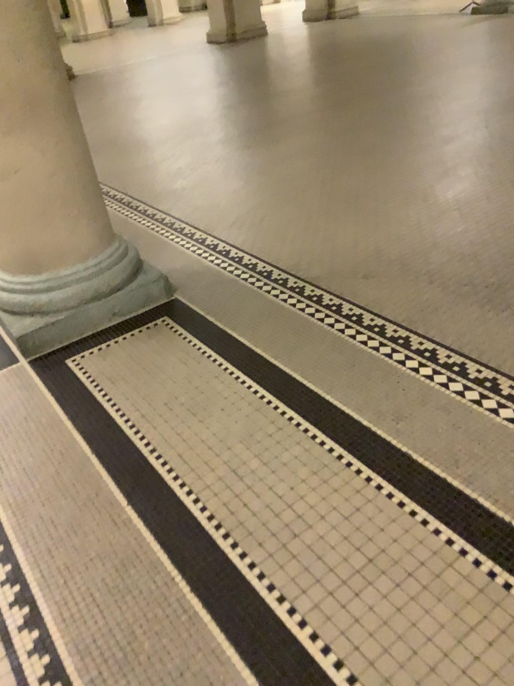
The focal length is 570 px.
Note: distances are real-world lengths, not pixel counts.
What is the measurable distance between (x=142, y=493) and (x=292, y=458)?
0.46 metres

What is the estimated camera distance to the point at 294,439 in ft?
5.94

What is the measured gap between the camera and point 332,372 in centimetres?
208

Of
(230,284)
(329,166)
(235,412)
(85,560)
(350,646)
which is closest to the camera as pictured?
(350,646)

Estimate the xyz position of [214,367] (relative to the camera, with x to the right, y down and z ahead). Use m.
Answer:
(-0.16, 0.12, 2.20)

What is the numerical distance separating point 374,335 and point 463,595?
44.3 inches

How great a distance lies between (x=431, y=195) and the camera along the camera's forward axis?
3.38 metres

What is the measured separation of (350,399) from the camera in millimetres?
1941

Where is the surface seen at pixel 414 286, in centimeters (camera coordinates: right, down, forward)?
(71, -22, 253)

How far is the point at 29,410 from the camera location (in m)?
2.13

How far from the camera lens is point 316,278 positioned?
8.89 feet

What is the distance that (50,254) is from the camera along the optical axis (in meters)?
2.42

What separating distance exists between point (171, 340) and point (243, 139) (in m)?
3.13

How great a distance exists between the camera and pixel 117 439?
191cm

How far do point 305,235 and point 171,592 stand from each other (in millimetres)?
2152

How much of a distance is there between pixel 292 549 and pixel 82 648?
0.54m

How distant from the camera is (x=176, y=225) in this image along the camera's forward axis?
3533 millimetres

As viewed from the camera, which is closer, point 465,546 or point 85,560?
point 465,546

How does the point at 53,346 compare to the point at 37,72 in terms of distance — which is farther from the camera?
the point at 53,346

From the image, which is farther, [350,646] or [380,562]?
[380,562]

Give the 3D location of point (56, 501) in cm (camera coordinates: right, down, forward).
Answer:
(-61, 50, 172)

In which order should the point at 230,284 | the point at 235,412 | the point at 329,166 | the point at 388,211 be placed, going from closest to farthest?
the point at 235,412 → the point at 230,284 → the point at 388,211 → the point at 329,166

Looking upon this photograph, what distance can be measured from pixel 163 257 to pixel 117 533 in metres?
1.86
